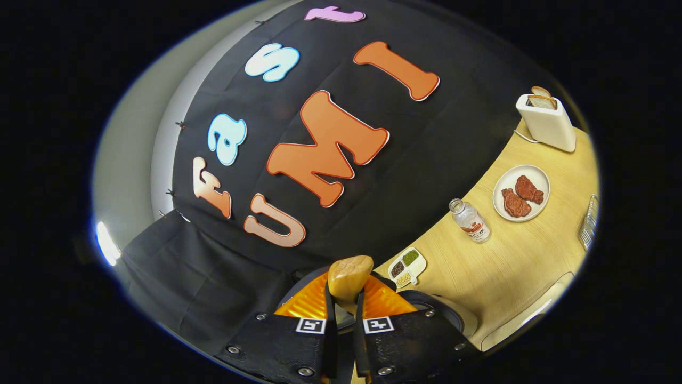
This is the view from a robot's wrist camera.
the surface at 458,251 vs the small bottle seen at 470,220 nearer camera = The small bottle seen at 470,220.
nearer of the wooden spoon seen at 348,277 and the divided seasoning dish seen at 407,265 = The wooden spoon.
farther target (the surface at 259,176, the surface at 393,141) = The surface at 259,176.
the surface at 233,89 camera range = 432 millimeters.
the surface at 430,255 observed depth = 510 millimeters.
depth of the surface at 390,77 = 397 millimeters.
